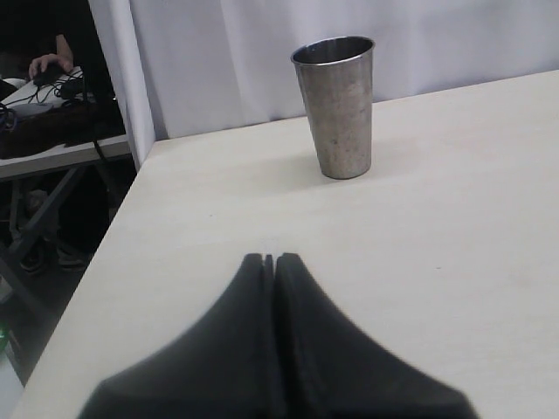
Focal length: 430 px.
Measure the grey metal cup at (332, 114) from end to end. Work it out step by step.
Physical span ~ 16.1 cm
Edges: (332, 38), (332, 177)
Span in pixels = 177 - 38 = 139 px
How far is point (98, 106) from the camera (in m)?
0.83
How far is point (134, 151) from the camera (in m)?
0.68
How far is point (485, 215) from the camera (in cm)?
40.5
